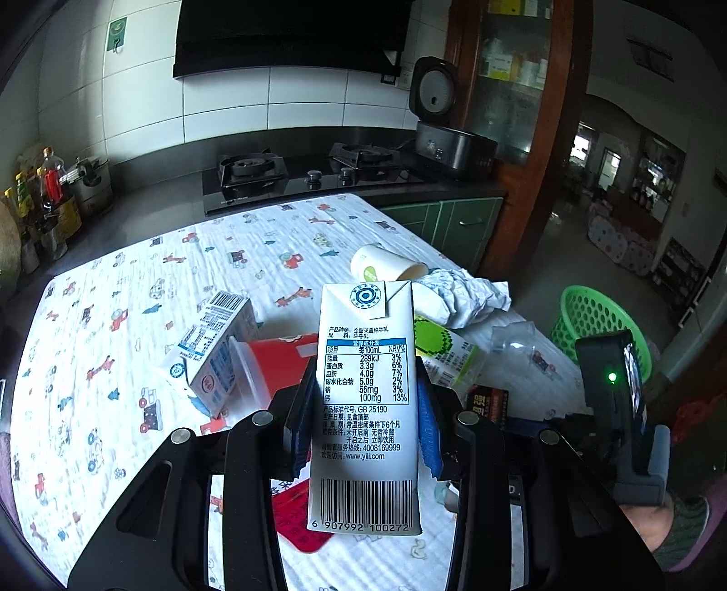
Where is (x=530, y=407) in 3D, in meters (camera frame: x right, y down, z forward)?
(0.184, 0.127, 0.256)

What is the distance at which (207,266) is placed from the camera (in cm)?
38.5

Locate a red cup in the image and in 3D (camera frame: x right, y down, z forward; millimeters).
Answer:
[277, 359], at (-63, 47, 189)

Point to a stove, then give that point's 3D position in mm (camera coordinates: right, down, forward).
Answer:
[314, 173], at (-146, -337, 727)

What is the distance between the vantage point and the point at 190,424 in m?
0.204

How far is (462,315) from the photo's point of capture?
0.306m

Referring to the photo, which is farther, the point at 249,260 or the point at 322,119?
the point at 322,119

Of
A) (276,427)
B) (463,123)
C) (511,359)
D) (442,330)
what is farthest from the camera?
(463,123)

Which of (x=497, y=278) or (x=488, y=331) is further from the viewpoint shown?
(x=497, y=278)

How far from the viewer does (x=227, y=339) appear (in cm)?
22.2

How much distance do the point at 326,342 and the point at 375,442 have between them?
45 millimetres

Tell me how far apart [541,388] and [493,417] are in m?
0.107

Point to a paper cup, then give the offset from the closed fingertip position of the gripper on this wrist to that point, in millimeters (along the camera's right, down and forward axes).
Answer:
[386, 264], offset (25, -70, 202)

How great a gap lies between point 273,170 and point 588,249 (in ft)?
12.108

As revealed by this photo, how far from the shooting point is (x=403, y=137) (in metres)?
1.219

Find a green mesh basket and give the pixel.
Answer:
[595,323]

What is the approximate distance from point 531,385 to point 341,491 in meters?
0.289

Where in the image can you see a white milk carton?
(366, 409)

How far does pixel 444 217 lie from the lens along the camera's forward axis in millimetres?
923

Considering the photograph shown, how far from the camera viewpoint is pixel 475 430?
7.1cm

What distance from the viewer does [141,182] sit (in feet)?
2.333

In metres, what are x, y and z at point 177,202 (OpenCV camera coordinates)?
(-0.513, -0.249, 0.608)
